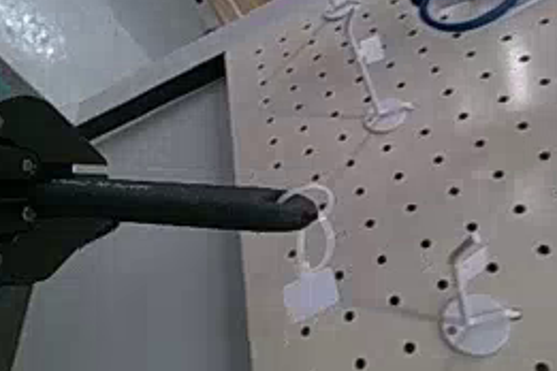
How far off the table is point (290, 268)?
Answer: 0 inches
